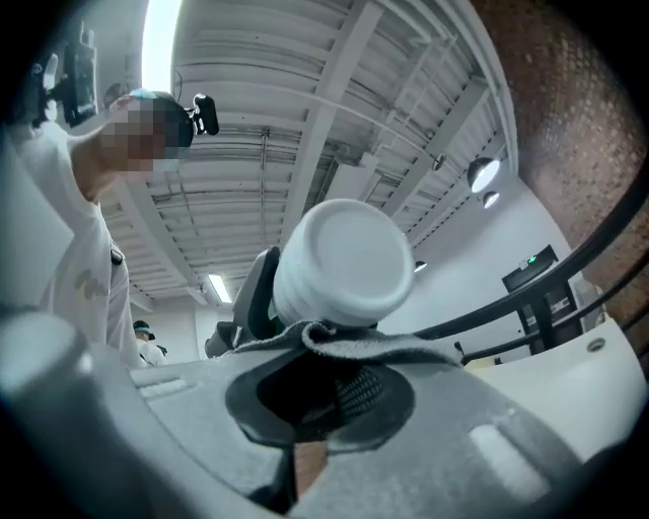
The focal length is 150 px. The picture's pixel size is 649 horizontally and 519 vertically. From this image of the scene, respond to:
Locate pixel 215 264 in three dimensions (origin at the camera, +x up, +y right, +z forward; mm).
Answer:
(-73, -2227, 2734)

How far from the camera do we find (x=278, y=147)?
57.04 inches

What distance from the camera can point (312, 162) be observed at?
1448mm

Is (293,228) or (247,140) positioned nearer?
(247,140)

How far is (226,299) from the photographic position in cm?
276.8

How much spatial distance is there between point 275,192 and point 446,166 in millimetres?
3431

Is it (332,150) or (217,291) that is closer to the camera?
(332,150)

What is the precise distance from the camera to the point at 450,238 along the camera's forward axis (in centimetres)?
451.0

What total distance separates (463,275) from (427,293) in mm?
1627

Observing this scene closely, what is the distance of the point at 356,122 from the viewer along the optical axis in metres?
1.43

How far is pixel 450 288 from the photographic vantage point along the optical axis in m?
4.64

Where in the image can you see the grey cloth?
(357, 342)

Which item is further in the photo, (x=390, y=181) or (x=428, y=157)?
(x=390, y=181)

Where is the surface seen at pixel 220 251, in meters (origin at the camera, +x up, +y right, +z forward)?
(0.159, -1.932, 2.516)

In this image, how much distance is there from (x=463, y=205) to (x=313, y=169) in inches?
212.09

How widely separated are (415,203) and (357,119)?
2.59 m

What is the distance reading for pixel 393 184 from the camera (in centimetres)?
253.4

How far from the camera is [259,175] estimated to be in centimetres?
165.6
